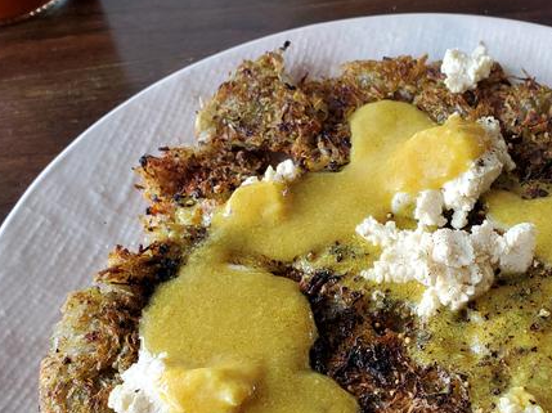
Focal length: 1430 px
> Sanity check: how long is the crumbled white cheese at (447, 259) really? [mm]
49 millimetres
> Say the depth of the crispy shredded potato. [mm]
414 millimetres
